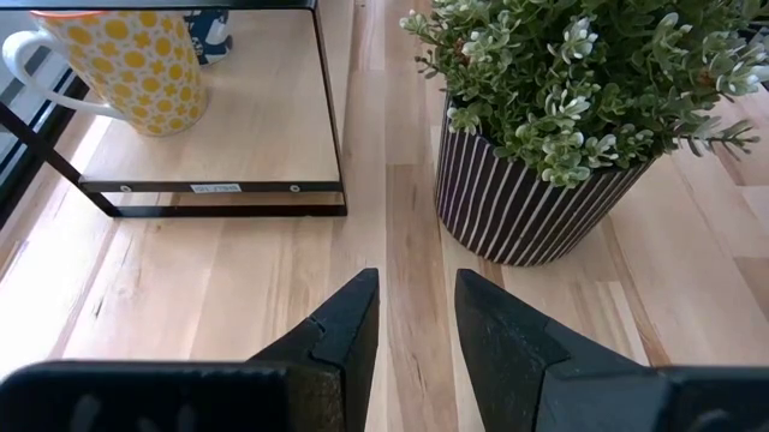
- If the yellow-dotted mug at (126, 48) is handed over to where the potted plant at (589, 79) sits, which way does it travel in the image, right or left?
[A] left
[B] right
- B
- Poking the yellow-dotted mug at (126, 48) so it moves away from the image's vertical centre line: right or left side?
[A] right
[B] left
- A
- Would the yellow-dotted mug at (126, 48) need a longer hook than the potted plant at (589, 79) to pull it in to the camera?
[A] yes
[B] no
- A
- Someone says the potted plant at (589, 79) is farther from the camera than the yellow-dotted mug at (126, 48). Are they right?
[A] yes
[B] no
- B
